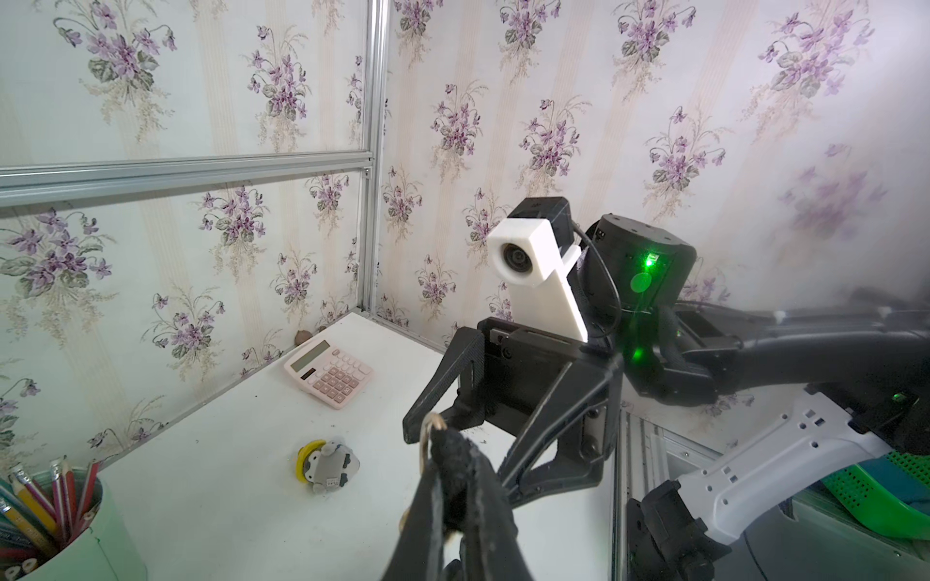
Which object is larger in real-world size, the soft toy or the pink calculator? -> the pink calculator
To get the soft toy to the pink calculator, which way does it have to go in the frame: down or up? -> up
